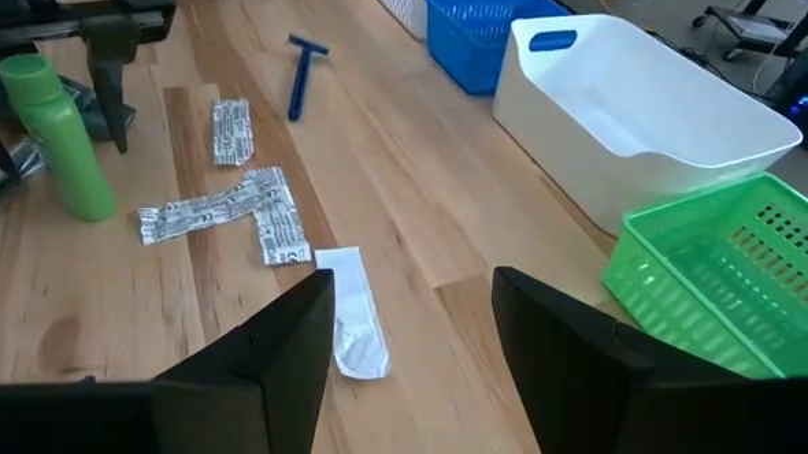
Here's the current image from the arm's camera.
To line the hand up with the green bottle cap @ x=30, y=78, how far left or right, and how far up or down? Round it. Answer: Left 18cm, then up 4cm.
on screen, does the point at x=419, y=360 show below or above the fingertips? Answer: Below.
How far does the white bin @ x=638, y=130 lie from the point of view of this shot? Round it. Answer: Approximately 42cm.
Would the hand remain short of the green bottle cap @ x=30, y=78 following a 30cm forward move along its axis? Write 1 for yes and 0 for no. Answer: 0
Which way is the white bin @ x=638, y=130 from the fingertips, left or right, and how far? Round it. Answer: Right 24cm.
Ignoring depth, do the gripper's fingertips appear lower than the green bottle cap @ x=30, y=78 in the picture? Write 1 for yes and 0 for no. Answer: 1.
